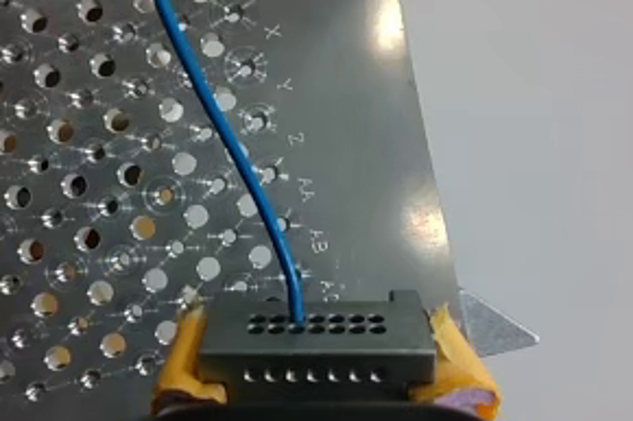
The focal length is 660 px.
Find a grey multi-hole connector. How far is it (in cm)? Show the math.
Pixel: (352, 356)
Edge pixels: (198, 353), (432, 345)
Size in the image = √((432 − 198)² + (353 − 345)²) = 234 px
Real size ≈ 4.3 cm
Distance from the camera = focal length × real size / size in the image = 660 × 4.3 / 234 = 12.1 cm
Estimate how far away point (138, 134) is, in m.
0.242
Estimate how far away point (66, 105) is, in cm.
23.9
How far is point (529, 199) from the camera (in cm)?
28.0
